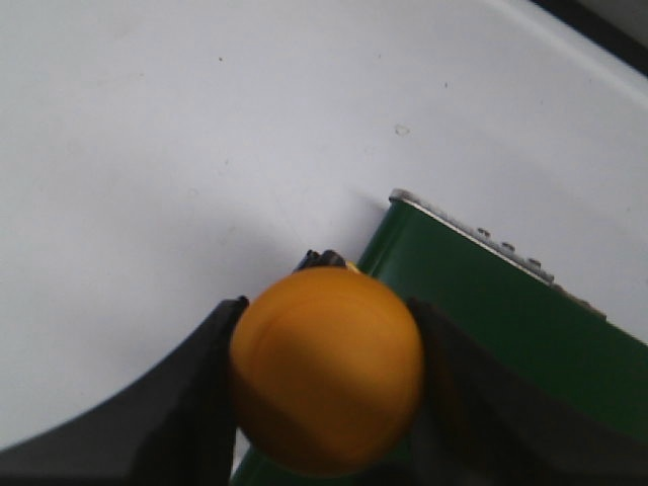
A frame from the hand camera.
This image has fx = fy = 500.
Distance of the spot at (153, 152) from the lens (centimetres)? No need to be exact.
About 27 centimetres from the camera.
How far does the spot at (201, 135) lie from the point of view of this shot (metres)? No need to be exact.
Somewhere near 0.28 metres.
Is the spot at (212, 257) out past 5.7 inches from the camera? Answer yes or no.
Yes.
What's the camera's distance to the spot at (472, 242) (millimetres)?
About 223 millimetres from the camera.
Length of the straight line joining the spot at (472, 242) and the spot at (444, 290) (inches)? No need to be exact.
About 1 inch, straight-line.
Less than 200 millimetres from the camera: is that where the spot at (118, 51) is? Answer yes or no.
No.
